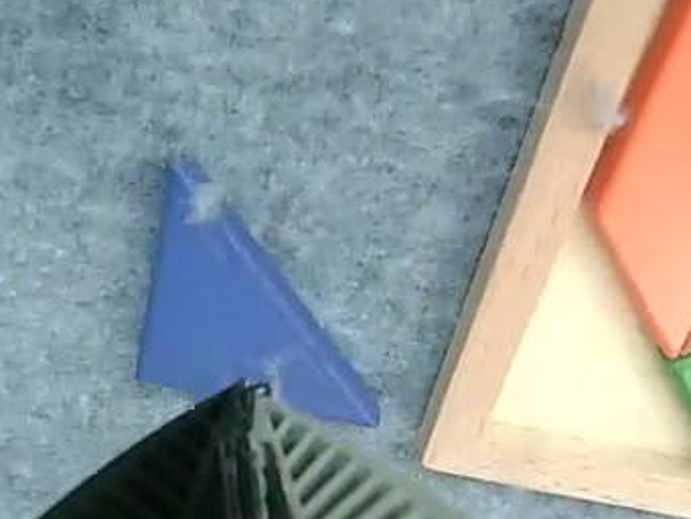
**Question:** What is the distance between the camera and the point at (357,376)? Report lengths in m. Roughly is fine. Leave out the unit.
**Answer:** 0.18

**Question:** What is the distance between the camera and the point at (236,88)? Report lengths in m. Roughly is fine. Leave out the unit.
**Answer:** 0.15

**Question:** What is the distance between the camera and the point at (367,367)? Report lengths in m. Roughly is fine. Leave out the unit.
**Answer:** 0.18

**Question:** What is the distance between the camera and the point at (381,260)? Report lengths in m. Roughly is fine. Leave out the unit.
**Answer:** 0.17

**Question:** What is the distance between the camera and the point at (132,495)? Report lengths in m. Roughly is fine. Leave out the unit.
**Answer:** 0.10

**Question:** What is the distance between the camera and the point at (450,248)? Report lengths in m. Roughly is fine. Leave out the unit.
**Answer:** 0.17

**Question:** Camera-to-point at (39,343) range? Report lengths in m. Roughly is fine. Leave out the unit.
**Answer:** 0.18

